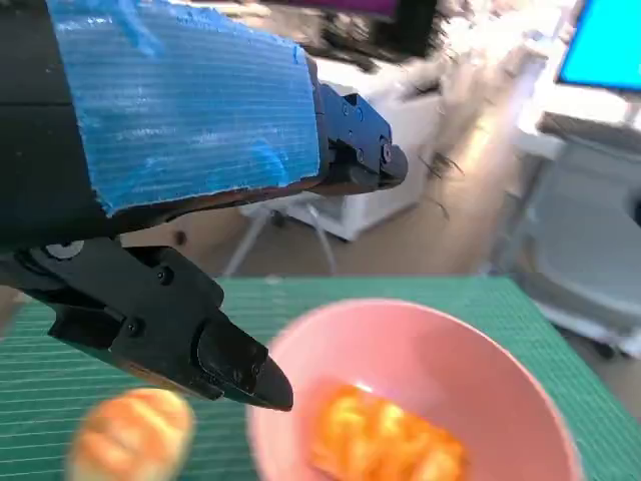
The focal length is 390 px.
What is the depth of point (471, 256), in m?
1.66
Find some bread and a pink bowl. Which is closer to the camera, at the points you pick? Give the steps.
Bread: at (134, 438), depth ≈ 25.1 cm
Pink bowl: at (406, 351), depth ≈ 32.5 cm
Depths: 25.1 < 32.5
Answer: bread
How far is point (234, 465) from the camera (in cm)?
28.9
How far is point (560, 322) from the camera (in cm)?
121.4
